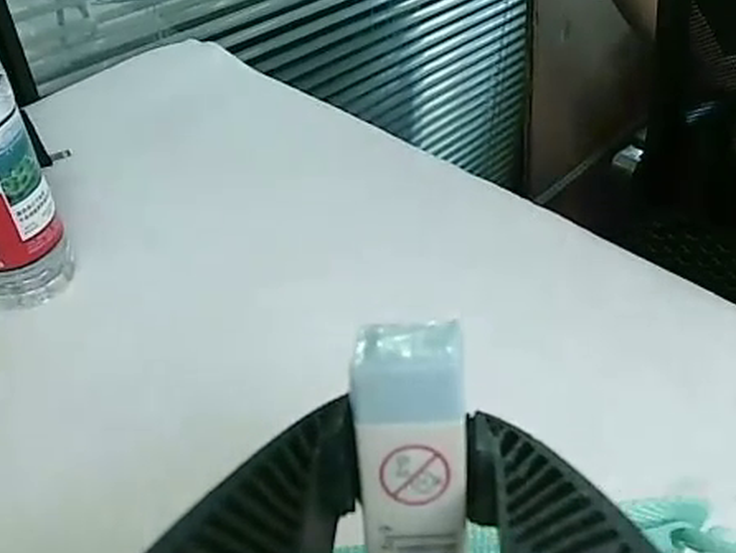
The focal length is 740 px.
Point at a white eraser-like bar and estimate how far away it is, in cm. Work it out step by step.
Position in the image: (406, 373)
Endpoints: (364, 510), (464, 505)
Size in the image = √((464 − 364)² + (510 − 505)²) = 100 px
Actual size ≈ 1.8 cm
Depth = focal length × actual size ÷ size in the image = 740 × 1.8 ÷ 100 = 13.3 cm
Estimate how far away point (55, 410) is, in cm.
42.1
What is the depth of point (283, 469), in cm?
11.2
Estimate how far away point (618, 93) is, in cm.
128.0
